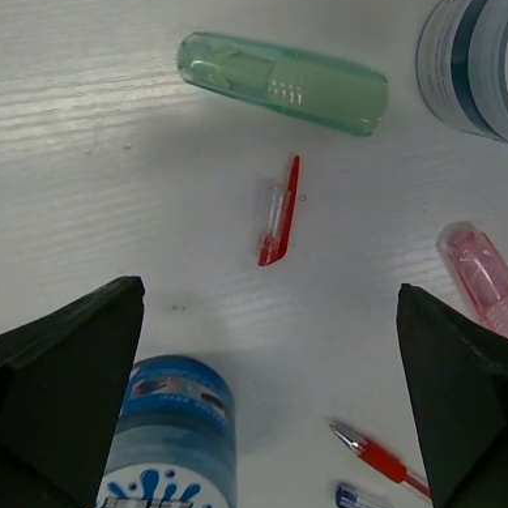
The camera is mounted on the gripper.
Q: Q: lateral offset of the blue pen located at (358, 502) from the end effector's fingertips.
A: right by 1.8 inches
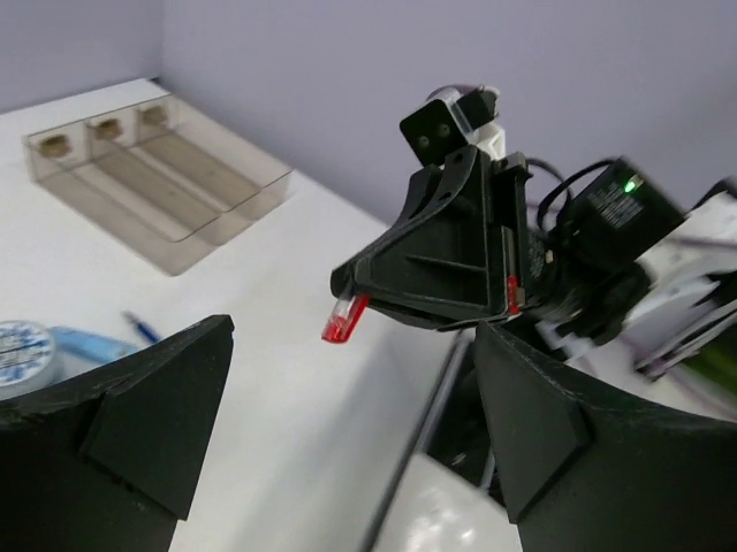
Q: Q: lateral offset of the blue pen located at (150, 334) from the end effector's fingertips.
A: left by 8.9 inches
